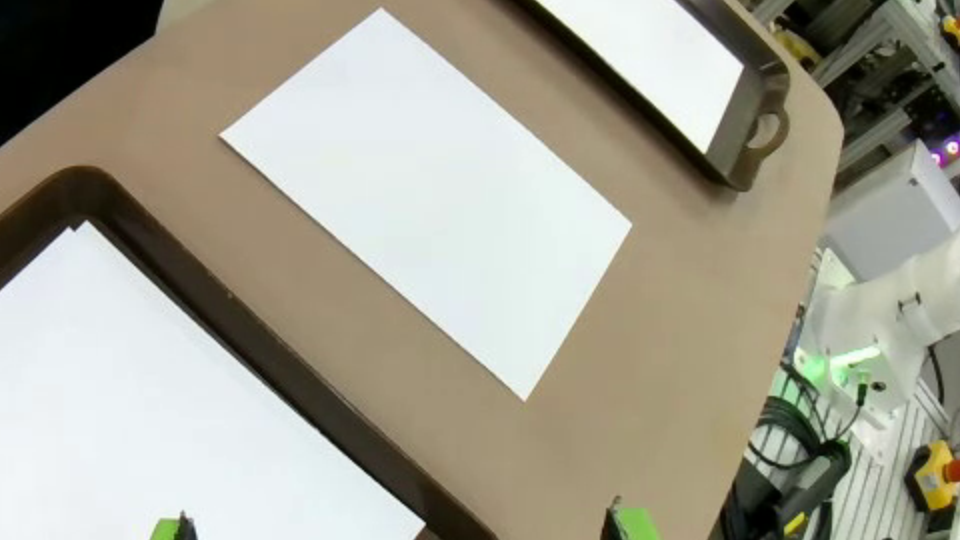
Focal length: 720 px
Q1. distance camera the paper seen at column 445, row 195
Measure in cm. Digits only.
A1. 55.4

